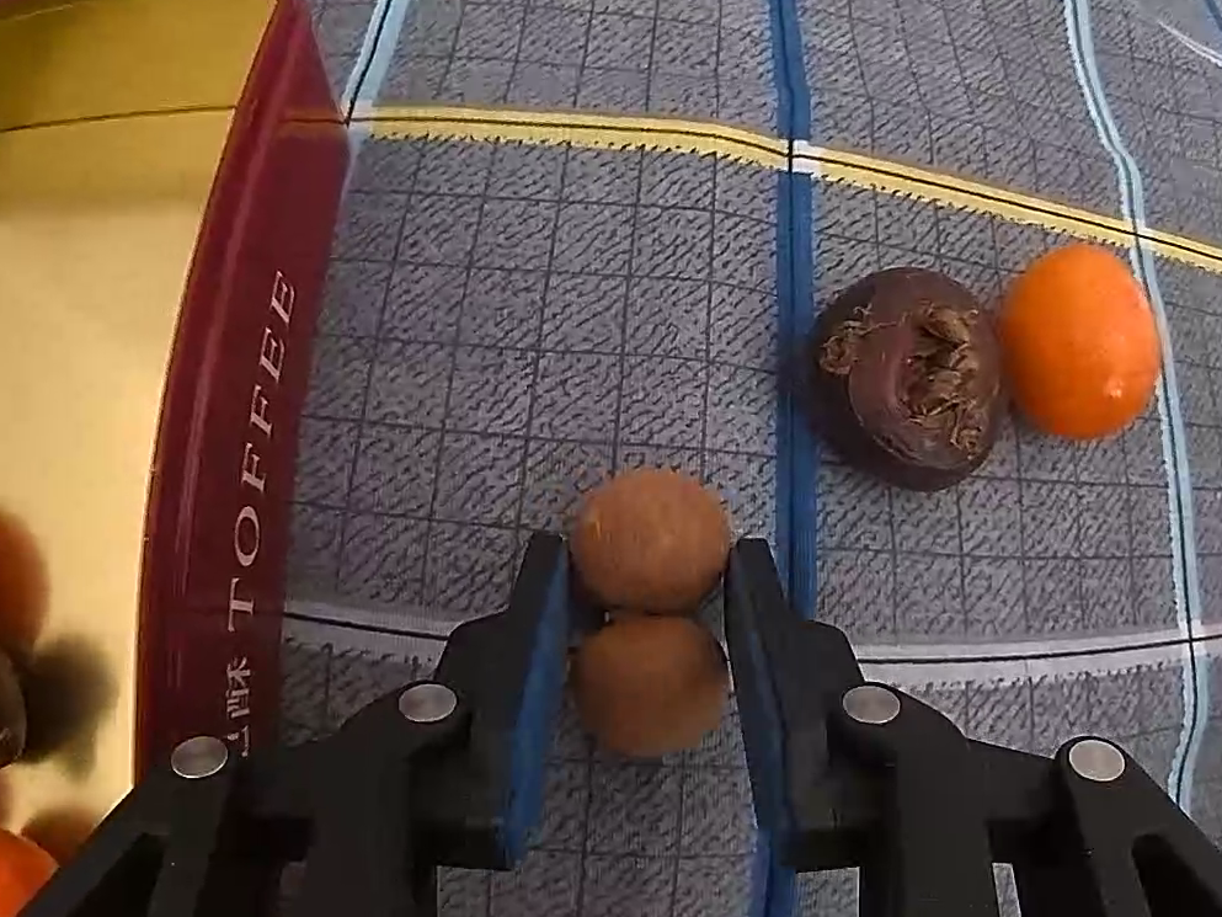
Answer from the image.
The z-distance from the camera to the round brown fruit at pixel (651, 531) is 11 centimetres.
